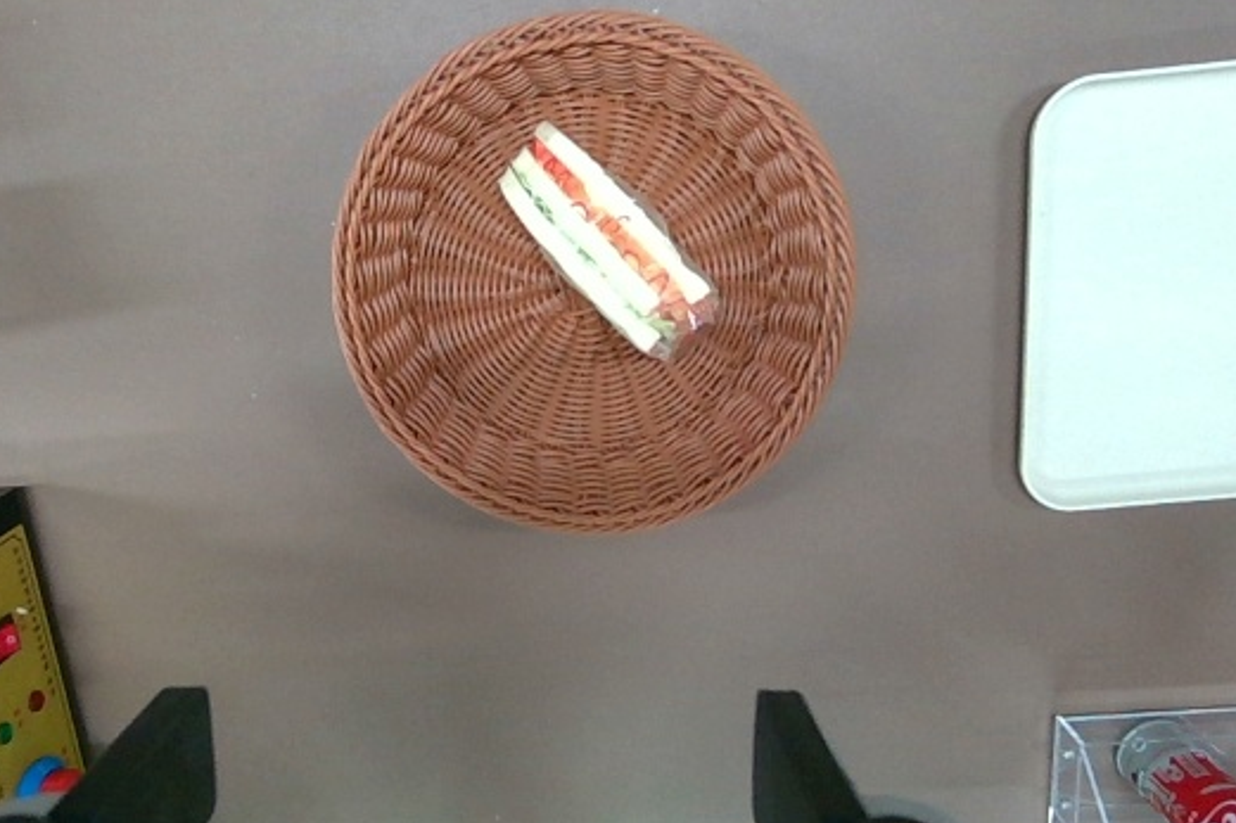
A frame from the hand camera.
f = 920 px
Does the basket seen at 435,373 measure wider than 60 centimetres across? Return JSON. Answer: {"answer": false}
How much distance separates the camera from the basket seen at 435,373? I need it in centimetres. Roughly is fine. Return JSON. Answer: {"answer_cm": 58}
